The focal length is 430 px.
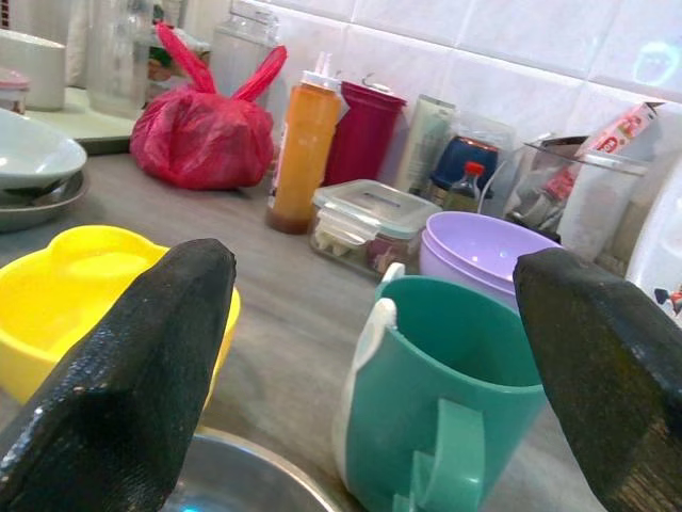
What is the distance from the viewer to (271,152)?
0.560 meters

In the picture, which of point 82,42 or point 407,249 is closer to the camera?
point 407,249

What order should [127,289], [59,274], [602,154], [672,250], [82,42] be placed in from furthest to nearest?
[82,42], [602,154], [672,250], [59,274], [127,289]

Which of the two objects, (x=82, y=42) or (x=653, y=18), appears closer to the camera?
(x=653, y=18)

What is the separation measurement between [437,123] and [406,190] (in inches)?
4.15

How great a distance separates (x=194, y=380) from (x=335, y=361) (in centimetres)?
22.1

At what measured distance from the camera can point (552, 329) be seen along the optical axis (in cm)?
8.2

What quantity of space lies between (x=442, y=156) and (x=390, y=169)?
4.27 inches

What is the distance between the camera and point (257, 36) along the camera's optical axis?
28.61 inches

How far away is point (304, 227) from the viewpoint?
18.90 inches

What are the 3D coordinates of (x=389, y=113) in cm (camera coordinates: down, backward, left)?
(-19.9, -62.9, -7.0)

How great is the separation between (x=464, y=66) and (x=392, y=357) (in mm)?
578

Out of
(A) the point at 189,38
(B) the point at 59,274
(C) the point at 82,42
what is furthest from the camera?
(C) the point at 82,42

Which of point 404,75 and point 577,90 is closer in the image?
point 577,90

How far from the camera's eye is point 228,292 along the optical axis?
0.094 m

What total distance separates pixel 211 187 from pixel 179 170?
1.69 inches

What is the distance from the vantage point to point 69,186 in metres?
0.355

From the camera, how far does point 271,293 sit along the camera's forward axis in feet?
1.139

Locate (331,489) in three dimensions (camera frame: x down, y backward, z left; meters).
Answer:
(0.110, -0.197, 0.004)

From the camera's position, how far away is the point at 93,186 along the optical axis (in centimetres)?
44.9

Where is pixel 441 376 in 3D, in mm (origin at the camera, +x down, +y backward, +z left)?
(44, -150, -35)

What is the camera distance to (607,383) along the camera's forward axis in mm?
66

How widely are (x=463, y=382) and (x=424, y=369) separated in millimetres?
14
